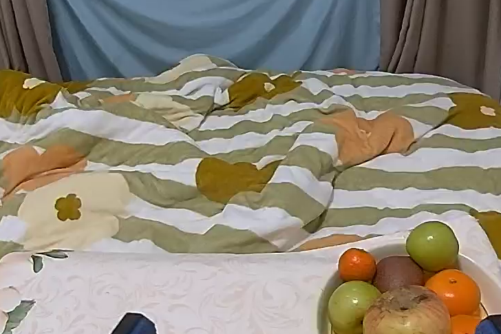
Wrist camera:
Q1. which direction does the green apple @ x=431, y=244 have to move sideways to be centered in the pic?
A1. Left.

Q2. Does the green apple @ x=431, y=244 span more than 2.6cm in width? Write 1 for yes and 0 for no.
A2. 1

